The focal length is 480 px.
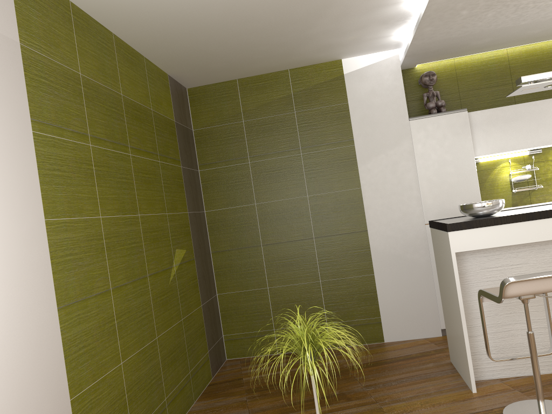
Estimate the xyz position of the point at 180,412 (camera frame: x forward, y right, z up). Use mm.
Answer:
(3430, -687, -1476)

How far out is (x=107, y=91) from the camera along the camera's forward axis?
304cm

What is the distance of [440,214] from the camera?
450 cm

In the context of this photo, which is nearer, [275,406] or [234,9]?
[234,9]

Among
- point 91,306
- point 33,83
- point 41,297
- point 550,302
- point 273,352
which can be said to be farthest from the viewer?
point 273,352

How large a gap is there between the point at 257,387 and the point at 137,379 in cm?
128

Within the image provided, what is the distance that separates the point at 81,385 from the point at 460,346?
2467mm

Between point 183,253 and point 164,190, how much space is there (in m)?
0.58

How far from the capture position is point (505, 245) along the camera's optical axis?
314 centimetres

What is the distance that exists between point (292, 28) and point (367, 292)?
249cm

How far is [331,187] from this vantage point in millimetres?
4629

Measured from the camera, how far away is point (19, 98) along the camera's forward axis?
7.08ft

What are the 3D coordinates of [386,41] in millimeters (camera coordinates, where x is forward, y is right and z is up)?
(4289, 989, 1483)

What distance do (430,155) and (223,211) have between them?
2.07 meters

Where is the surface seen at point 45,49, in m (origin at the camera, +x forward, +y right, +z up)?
(2.42, -1.17, 0.80)

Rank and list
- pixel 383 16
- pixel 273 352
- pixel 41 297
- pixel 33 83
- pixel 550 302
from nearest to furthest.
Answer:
pixel 41 297 < pixel 33 83 < pixel 550 302 < pixel 383 16 < pixel 273 352

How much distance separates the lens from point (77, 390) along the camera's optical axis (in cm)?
226

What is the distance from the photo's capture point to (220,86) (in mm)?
4773

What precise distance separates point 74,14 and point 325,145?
100 inches

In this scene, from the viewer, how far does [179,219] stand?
159 inches

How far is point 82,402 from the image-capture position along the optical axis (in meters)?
2.29

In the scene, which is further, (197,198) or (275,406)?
(197,198)

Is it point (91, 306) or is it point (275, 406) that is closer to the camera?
point (91, 306)
